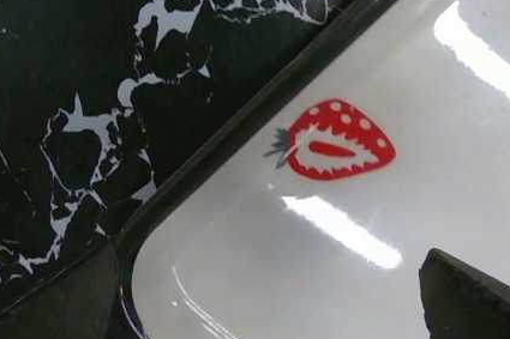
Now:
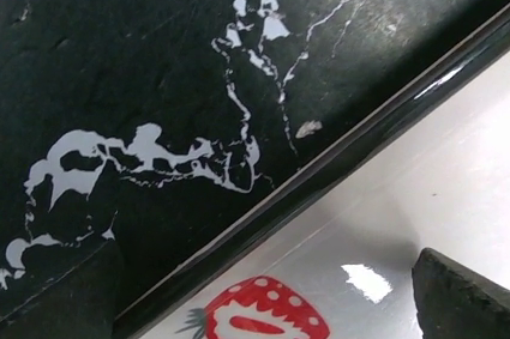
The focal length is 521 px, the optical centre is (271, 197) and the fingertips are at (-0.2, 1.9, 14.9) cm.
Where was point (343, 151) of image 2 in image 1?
out of view
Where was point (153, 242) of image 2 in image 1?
[241, 74]
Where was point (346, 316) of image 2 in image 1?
[410, 137]
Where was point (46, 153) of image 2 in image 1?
out of view
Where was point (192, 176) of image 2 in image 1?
[275, 11]
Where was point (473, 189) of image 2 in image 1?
out of view
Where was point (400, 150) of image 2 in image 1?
out of view
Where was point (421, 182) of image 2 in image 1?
[472, 4]
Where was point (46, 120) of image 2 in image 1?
out of view
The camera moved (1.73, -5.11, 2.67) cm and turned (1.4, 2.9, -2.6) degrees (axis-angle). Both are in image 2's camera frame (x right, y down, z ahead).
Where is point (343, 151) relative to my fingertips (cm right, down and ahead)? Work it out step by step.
In image 1: out of view, so can't triangulate
Depth by eye ≈ 13.3 cm
Right of the camera = (x − centre x) × depth ÷ focal length = (343 − 271) × 13.3 ÷ 521 = 1.8 cm
Down from the camera = (y − centre y) × depth ÷ focal length = (151 − 197) × 13.3 ÷ 521 = -1.2 cm
Offset = (right, down, depth) − fingertips = (1.8, -1.2, 13.3) − (-0.2, 1.9, 14.9) = (2.0, -3.1, -1.6) cm
Between the fingers? no
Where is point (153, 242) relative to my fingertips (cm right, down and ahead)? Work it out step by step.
In image 1: (241, 74)
Lens distortion: small
Without the rotation = (241, 74) rotated by (-1.4, -2.9, 2.6) degrees = (220, 85)
Parallax in y = 85 − 242 = -157 px
Pixels from centre = 85 − 197 = -112 px
Depth = (focal length × move down − pixels from centre × move ahead) ÷ parallax = (521 × (-5.11) − (-112) × 2.67) ÷ (-157) = (-2662.31 − (-299.04)) ÷ (-157) = -2363.27 ÷ (-157) = 15.1 cm
Right of the camera = (x − centre x) × depth ÷ focal length = (153 − 271) × 15.1 ÷ 521 = -3.4 cm
Down from the camera = (y − centre y) × depth ÷ focal length = (242 − 197) × 15.1 ÷ 521 = 1.3 cm
Offset = (right, down, depth) − fingertips = (-3.4, 1.3, 15.1) − (-0.2, 1.9, 14.9) = (-3.2, -0.6, 0.2) cm
Between the fingers? maybe
